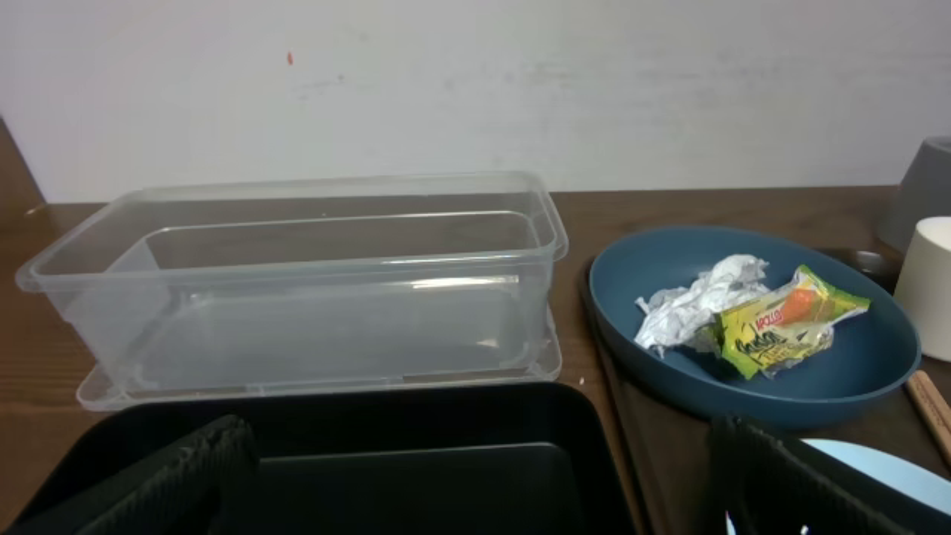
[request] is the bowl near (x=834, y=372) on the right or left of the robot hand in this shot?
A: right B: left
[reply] A
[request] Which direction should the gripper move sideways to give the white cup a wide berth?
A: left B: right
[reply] A
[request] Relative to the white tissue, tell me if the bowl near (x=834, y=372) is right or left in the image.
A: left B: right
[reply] B
